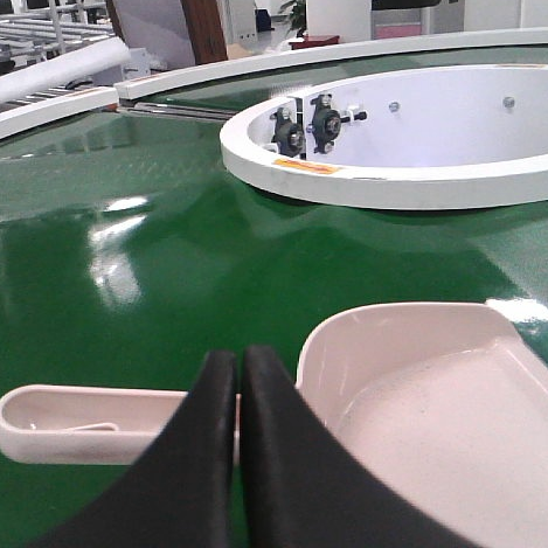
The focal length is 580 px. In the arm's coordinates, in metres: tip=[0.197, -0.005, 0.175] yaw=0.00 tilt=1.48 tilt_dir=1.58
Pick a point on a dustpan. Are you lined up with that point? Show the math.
Dustpan: at (438, 420)
Where the gripper would land if it went straight down: below the image
Gap right in the image ≈ 0.094 m
Gap up in the image ≈ 0.146 m
Image right, in the arm's axes = (cos(yaw), sin(yaw)) = (cos(0.00), sin(0.00)) = (1.000, 0.000)
Image up, in the arm's axes = (-sin(yaw), cos(yaw)) = (0.000, 1.000)
Move = gap right · image right + gap up · image up = 0.094 · (1.000, 0.000) + 0.146 · (0.000, 1.000) = (0.094, 0.146) m
New position = tip + move = (0.197, -0.005) + (0.094, 0.146) = (0.291, 0.141) m
Distance to move = √(0.094² + 0.146²) = 0.174 m
Lined up (within 0.02 m)? 0.174 ≥ 0.02, so no
